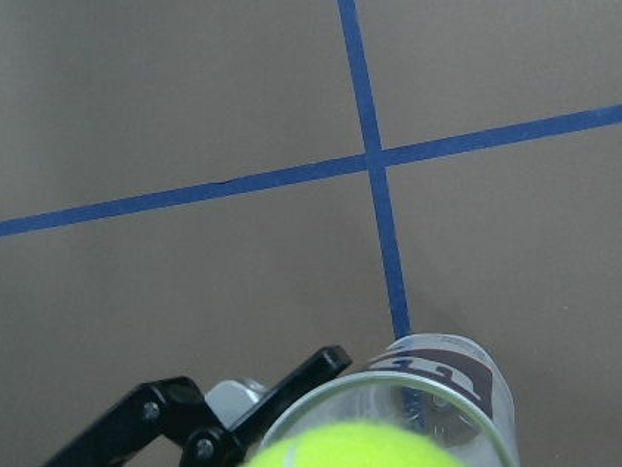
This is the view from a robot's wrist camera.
### Tell me: pixel [59, 388] or pixel [571, 458], which is nearer the camera?
(A) pixel [59, 388]
(B) pixel [571, 458]
B

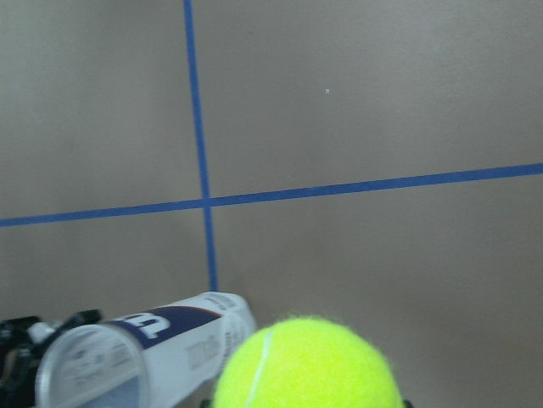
### Tell me: pixel [300, 345] or pixel [442, 329], which is nearer the camera?
(A) pixel [300, 345]
(B) pixel [442, 329]
A

